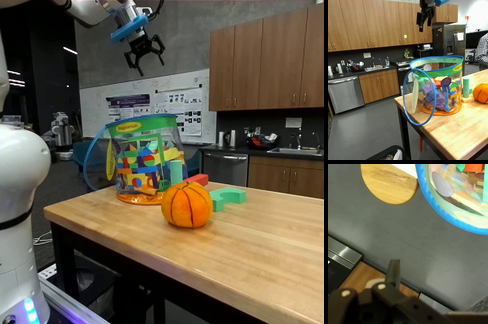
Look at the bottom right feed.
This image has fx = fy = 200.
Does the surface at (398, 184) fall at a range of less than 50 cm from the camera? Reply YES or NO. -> NO.
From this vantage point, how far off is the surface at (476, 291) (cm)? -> 227.0 cm.
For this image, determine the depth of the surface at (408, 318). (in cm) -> 8.4 cm.
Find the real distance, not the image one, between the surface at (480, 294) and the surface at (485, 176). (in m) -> 2.166 m.
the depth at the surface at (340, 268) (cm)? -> 240.5 cm.
